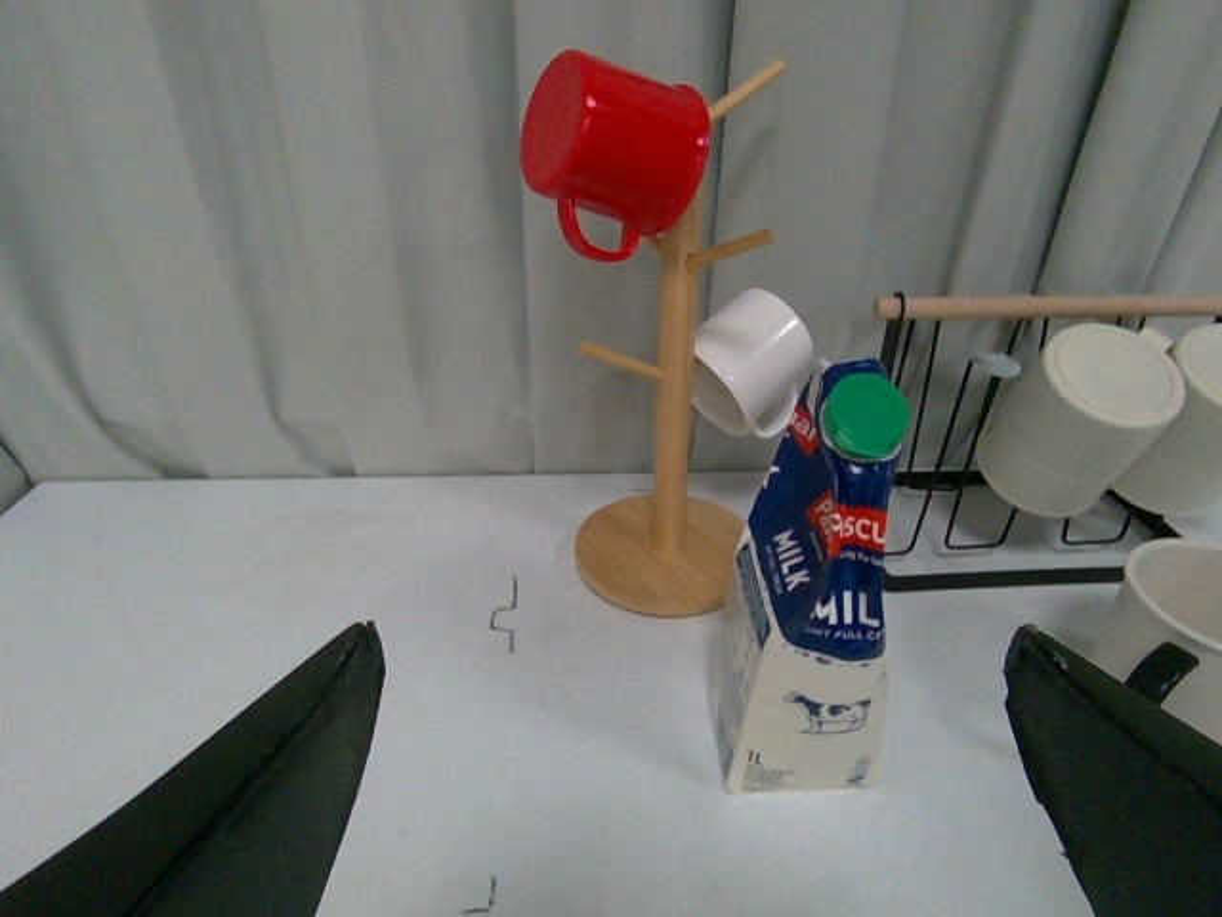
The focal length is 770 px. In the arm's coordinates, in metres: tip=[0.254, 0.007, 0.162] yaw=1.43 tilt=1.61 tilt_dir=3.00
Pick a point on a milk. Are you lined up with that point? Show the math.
Milk: pixel (802, 652)
Spot straight below the gripper: below the image
Gap right in the image ≈ 0.070 m
Gap up in the image ≈ 0.151 m
Image right, in the arm's axes = (cos(yaw), sin(yaw)) = (cos(1.43), sin(1.43)) = (0.140, 0.990)
Image up, in the arm's axes = (-sin(yaw), cos(yaw)) = (-0.990, 0.140)
Move = gap right * image right + gap up * image up = 0.070 * (0.140, 0.990) + 0.151 * (-0.990, 0.140) = (-0.140, 0.090) m
Goal = tip + move = (0.254, 0.007) + (-0.140, 0.090) = (0.114, 0.097) m
Distance to move = sqrt((-0.140)^2 + 0.090^2) = 0.166 m
Lined up (within 0.02 m)? 0.166 >= 0.02, so no
